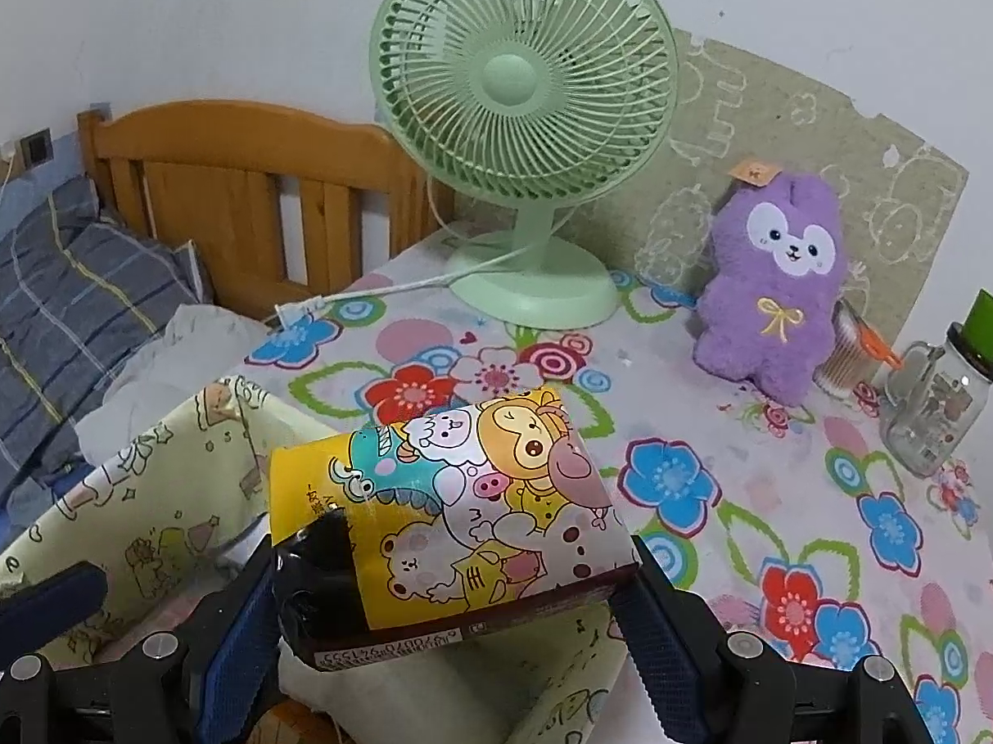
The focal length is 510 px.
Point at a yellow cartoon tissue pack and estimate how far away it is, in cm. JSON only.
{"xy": [480, 521], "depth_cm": 10.0}
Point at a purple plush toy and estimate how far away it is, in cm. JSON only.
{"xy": [767, 307], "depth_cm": 36.2}
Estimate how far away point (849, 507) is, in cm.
30.4
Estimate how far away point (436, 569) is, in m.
0.095
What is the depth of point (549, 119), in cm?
28.1
